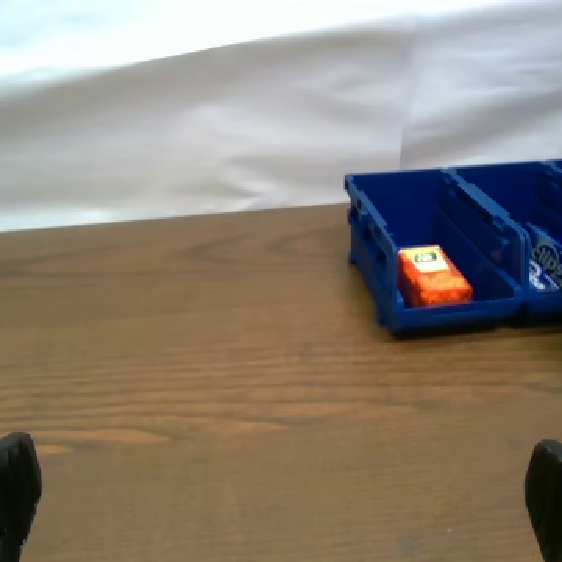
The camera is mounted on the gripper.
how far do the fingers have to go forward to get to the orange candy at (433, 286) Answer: 27.6 cm
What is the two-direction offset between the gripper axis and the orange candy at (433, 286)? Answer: 10.3 cm to the right, 9.9 cm down
